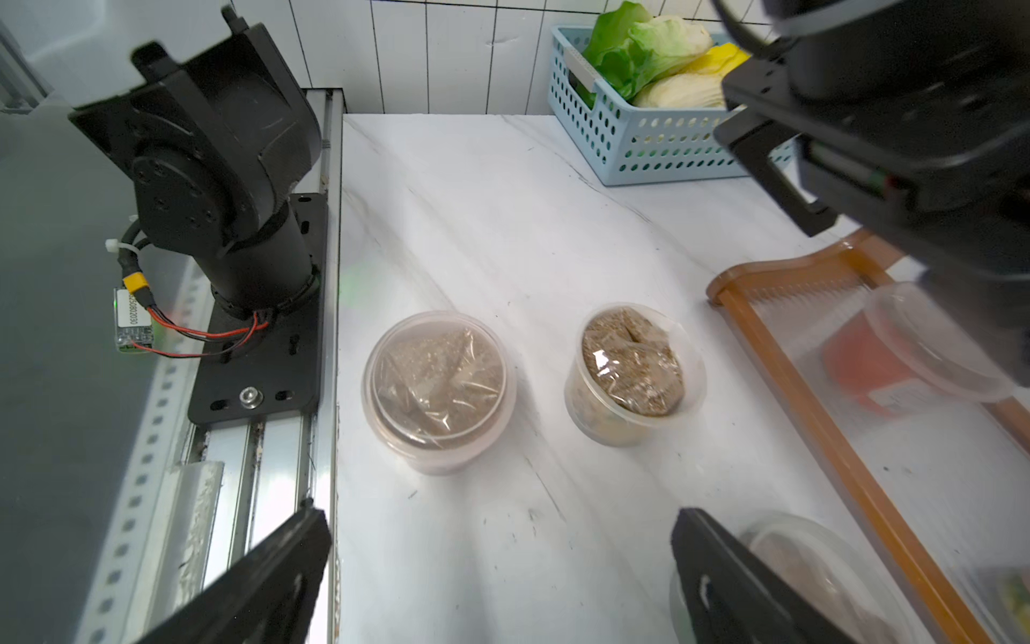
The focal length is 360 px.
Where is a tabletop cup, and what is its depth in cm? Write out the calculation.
Position in the image: (438, 389)
Opposite edges: (390, 330), (487, 447)
Size in pixels = sqrt((487 - 390)^2 + (447 - 330)^2) = 152 px
Physical size ≈ 7.9 cm
Depth = focal length * physical size / size in pixels = 360 * 7.9 / 152 = 18.7 cm
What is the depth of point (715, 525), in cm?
8.6
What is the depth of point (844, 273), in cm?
35.4
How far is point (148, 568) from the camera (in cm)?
17.8
